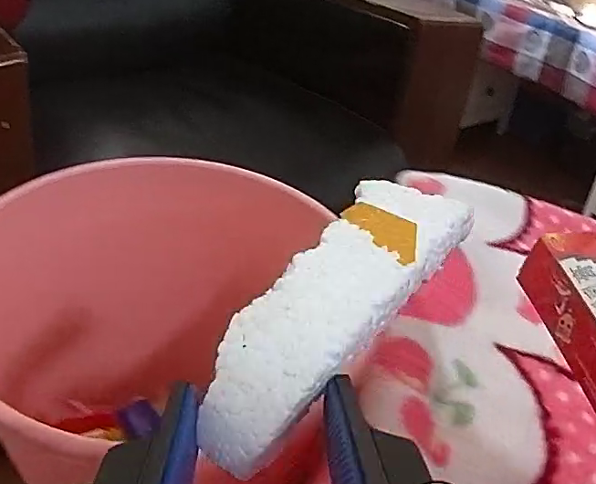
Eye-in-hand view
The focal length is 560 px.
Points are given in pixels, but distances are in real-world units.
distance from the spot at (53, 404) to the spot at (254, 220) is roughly 19.6 cm
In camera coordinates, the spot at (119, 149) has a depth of 73.3 cm.
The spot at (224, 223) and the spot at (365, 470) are 28.7 cm apart.
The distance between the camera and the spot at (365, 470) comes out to 8.6 cm.
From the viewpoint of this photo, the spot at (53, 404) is 36.5 cm away.
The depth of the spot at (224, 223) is 36.3 cm.
